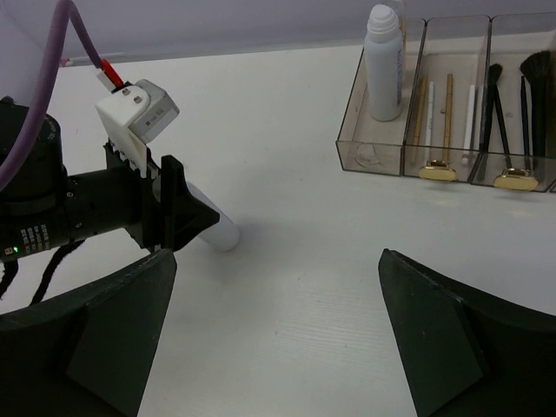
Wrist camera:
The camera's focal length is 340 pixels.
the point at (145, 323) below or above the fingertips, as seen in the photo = below
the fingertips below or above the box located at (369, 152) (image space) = below
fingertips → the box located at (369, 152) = 304 mm
